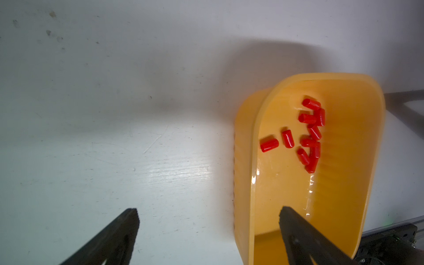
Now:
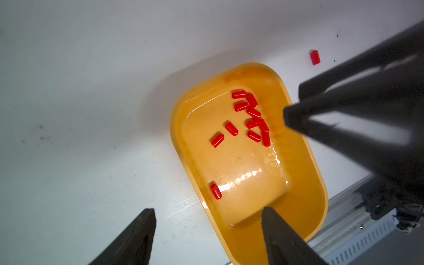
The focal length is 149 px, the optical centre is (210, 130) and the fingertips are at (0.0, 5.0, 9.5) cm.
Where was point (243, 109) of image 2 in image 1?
[307, 122]
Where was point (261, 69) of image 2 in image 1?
[368, 89]
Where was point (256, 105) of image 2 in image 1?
[322, 125]
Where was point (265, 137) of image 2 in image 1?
[312, 162]
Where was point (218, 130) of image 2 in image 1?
[273, 133]
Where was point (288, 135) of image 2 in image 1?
[344, 172]
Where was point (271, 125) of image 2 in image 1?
[324, 153]
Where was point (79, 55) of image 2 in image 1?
out of view
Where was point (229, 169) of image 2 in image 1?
[263, 180]
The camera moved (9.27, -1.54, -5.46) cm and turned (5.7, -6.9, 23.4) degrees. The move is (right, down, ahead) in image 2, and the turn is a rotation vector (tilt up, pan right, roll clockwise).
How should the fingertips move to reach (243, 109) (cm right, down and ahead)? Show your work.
Match in image 1: (307, 122)
Lens distortion: small
Without the rotation = (307, 122) rotated by (-5.7, 6.9, -23.4) degrees = (323, 92)
Shift in x = 323 - 243 = 80 px
Pixels from centre = 323 - 210 = 113 px
Depth = (focal length * move right - pixels from centre * move ahead) / shift = (149 * 9.27 - 113 * (-5.46)) / 80 = (1381.23 - (-616.98)) / 80 = 1998.21 / 80 = 25.0 cm
Right of the camera = (x - centre x) * depth / focal length = (243 - 210) * 25.0 / 149 = 5.5 cm
Down from the camera = (y - centre y) * depth / focal length = (109 - 130) * 25.0 / 149 = -3.5 cm
From the fingertips = (right, down, depth) - fingertips = (5.5, -3.5, 25.0) - (0.0, 5.0, 9.5) = (5.5, -8.5, 15.5) cm
Between the fingers? no
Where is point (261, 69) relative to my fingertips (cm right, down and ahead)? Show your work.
Match in image 1: (368, 89)
Lens distortion: small
Without the rotation = (368, 89) rotated by (-5.7, 6.9, -23.4) degrees = (371, 32)
Shift in x = 371 - 261 = 110 px
Pixels from centre = 371 - 210 = 161 px
Depth = (focal length * move right - pixels from centre * move ahead) / shift = (149 * 9.27 - 161 * (-5.46)) / 110 = (1381.23 - (-879.06)) / 110 = 2260.29 / 110 = 20.5 cm
Right of the camera: about 7.0 cm
Down from the camera: about -8.0 cm
From the fingertips = (right, down, depth) - fingertips = (7.0, -8.0, 20.5) - (0.0, 5.0, 9.5) = (7.0, -13.0, 11.0) cm
Between the fingers? no
